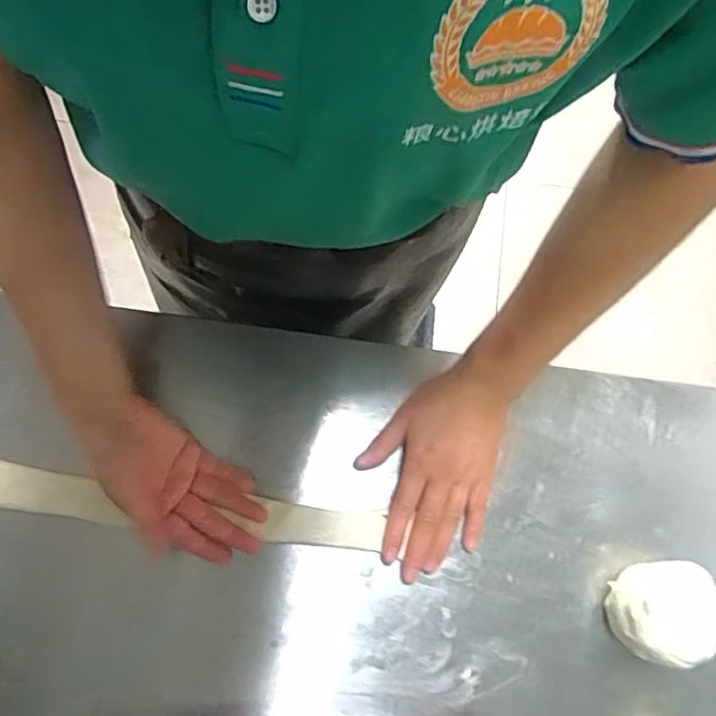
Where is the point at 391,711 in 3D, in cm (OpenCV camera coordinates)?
(2.6, 27.9, 46.2)

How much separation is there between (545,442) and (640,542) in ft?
0.369

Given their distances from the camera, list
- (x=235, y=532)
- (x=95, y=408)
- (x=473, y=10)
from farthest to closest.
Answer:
(x=235, y=532)
(x=95, y=408)
(x=473, y=10)

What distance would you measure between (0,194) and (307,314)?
0.328 m

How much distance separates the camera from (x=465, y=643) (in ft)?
1.588

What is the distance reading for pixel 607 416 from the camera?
549mm

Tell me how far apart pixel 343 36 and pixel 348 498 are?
1.946 feet

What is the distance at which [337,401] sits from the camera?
2.457ft

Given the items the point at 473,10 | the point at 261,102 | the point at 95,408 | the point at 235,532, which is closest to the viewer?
the point at 473,10

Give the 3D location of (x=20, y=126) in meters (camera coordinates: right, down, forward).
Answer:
(-0.206, -0.140, 0.364)

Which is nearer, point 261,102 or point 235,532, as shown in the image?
point 261,102

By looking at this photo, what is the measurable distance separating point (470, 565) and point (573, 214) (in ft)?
0.915

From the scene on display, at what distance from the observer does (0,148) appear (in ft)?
1.158

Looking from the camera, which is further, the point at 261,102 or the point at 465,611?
the point at 465,611

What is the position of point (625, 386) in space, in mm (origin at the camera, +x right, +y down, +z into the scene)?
(229, 27, 551)

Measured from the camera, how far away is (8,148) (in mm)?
356

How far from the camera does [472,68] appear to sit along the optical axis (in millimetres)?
205

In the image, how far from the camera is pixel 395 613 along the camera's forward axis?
48.3cm

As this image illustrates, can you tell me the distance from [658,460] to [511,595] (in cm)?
17.6

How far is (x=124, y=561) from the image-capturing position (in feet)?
1.582

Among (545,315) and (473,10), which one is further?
(545,315)

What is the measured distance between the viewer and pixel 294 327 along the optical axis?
2.360ft
